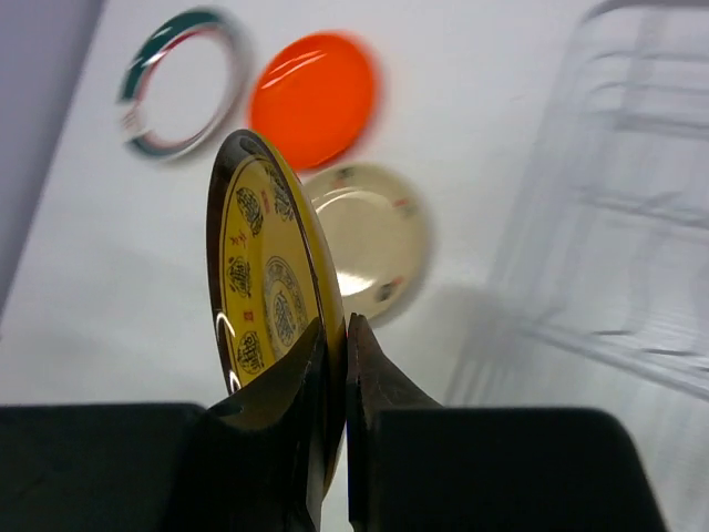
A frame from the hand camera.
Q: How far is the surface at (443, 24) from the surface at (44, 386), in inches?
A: about 24.9 in
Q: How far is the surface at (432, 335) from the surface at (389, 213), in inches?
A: about 4.5 in
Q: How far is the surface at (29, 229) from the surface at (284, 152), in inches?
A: about 18.3 in
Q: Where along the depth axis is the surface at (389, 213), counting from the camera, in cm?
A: about 39.1 cm
